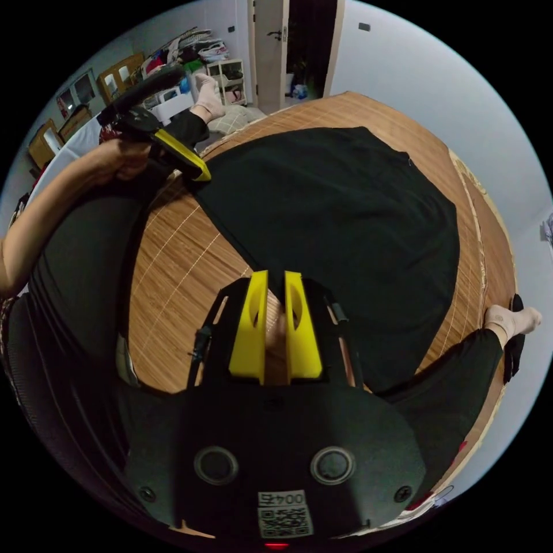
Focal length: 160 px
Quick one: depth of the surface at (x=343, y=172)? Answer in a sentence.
Relative to the camera, the surface at (x=343, y=172) sits at a depth of 36.6cm.

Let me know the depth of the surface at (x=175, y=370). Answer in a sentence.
The camera is separated from the surface at (x=175, y=370) by 26.1cm.

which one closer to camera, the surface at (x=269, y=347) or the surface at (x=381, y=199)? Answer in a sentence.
Looking at the surface at (x=269, y=347) and the surface at (x=381, y=199), the camera sits closer to the surface at (x=269, y=347).

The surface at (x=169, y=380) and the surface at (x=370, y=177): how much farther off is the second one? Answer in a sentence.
From the viewpoint, the surface at (x=370, y=177) is farther than the surface at (x=169, y=380) by approximately 11.2cm.

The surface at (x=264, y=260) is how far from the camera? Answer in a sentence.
From where the picture was taken, the surface at (x=264, y=260) is about 30.4cm away.

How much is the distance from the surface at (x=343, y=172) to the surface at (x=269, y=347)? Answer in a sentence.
As the crow flies, the surface at (x=343, y=172) to the surface at (x=269, y=347) is 47.4cm.

